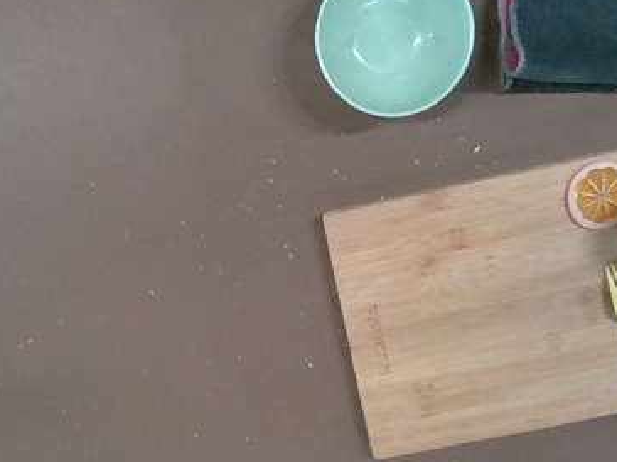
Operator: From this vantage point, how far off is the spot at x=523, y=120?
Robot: 22.4 inches
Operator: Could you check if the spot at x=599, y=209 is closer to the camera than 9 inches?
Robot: no
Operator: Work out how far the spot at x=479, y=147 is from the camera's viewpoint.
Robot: 22.5 inches
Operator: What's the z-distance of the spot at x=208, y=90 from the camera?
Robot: 21.9 inches
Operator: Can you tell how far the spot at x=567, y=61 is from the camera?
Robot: 21.0 inches
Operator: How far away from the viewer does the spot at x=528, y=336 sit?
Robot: 23.3 inches
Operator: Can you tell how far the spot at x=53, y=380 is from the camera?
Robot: 23.6 inches
